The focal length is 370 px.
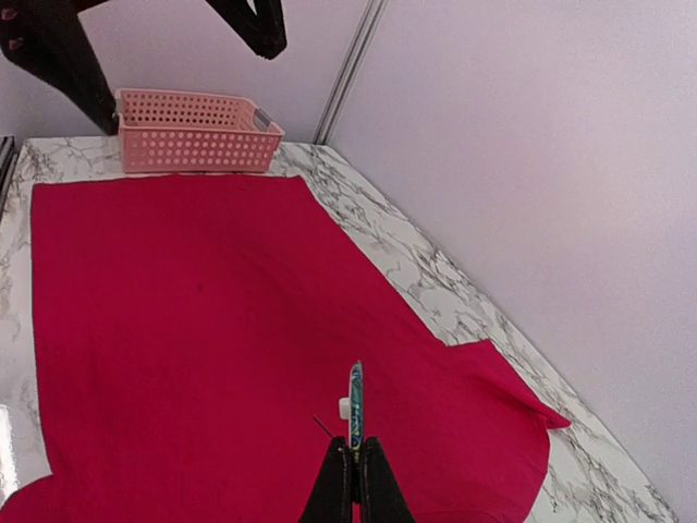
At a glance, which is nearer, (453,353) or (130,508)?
(130,508)

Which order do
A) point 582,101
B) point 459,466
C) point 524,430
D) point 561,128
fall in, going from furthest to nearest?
point 561,128, point 582,101, point 524,430, point 459,466

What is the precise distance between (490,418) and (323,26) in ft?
2.67

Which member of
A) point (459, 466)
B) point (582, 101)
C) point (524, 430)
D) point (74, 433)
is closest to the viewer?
point (74, 433)

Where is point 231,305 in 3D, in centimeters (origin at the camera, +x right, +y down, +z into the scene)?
(-13.1, 5.1, 39.7)

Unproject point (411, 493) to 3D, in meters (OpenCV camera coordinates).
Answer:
(0.012, 0.047, 0.064)

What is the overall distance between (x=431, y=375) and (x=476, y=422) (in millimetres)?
79

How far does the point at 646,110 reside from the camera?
380mm

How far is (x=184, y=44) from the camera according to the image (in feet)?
1.94

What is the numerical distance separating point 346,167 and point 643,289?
653 millimetres

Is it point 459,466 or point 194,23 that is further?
point 194,23

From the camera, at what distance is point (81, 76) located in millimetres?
84

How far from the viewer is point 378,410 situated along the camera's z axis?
35.9cm

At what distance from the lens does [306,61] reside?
76.4 cm

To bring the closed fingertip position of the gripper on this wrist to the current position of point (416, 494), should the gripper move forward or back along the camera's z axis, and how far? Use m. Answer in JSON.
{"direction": "back", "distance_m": 0.030}

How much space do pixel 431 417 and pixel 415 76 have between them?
634mm

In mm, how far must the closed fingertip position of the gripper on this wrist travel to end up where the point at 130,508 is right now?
231

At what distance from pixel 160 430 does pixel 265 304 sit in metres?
0.20

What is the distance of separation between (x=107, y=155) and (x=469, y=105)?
64.5 cm

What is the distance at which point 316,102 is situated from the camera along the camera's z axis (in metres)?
0.86

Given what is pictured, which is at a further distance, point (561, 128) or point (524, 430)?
point (561, 128)

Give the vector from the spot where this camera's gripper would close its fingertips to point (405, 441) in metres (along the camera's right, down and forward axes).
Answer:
(0.054, 0.128, 0.244)

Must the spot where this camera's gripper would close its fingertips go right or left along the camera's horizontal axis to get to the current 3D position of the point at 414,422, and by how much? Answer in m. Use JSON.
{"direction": "right", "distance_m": 0.066}

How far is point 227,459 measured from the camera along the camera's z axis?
26.3 cm

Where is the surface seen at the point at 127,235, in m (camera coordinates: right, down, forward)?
(-0.280, -0.030, 0.412)

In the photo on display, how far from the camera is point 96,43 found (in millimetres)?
485

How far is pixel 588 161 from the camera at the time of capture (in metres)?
0.46
